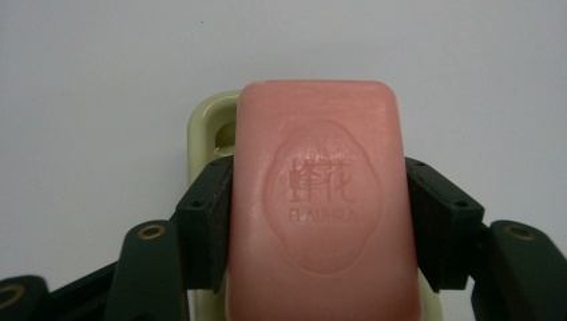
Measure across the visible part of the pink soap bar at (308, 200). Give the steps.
Physical span: about 4.8 cm
Opposite edges: (233, 200), (408, 200)
Span in pixels = 408 - 233 = 175 px
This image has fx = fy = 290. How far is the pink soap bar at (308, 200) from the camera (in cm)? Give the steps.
Depth = focal length * physical span / span in pixels = 290 * 4.8 / 175 = 8.0 cm
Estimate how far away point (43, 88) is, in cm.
17.6
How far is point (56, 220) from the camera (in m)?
0.142
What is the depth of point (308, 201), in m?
0.077
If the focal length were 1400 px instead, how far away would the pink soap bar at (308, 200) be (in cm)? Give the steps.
Depth = focal length * physical span / span in pixels = 1400 * 4.8 / 175 = 38.4 cm
